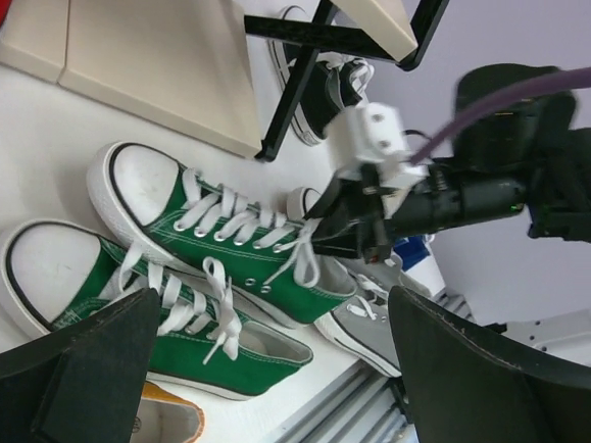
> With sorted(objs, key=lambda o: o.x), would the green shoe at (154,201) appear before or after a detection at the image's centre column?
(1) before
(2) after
(1)
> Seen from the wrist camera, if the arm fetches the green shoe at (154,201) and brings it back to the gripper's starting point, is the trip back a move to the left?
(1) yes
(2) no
(2)
